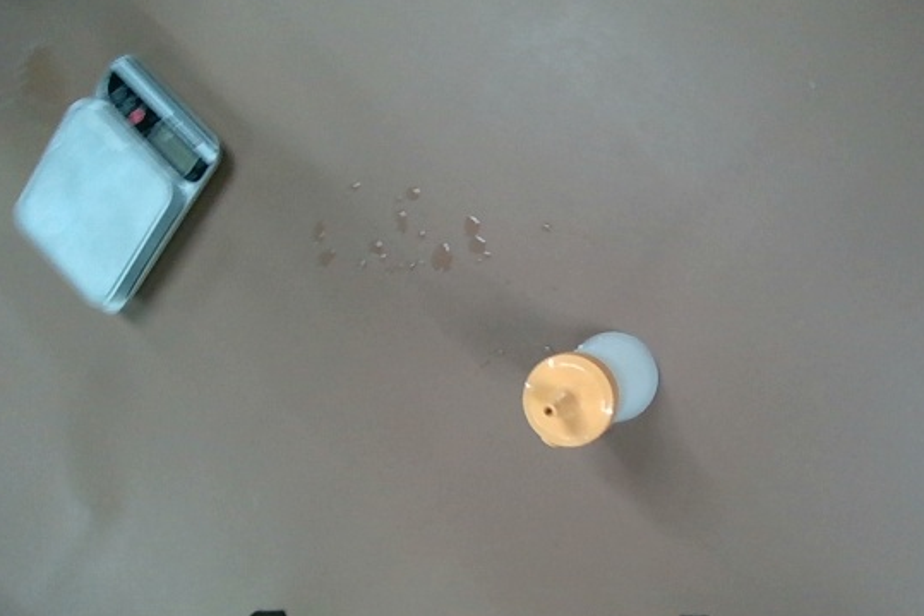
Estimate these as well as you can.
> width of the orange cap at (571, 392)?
0.052 meters
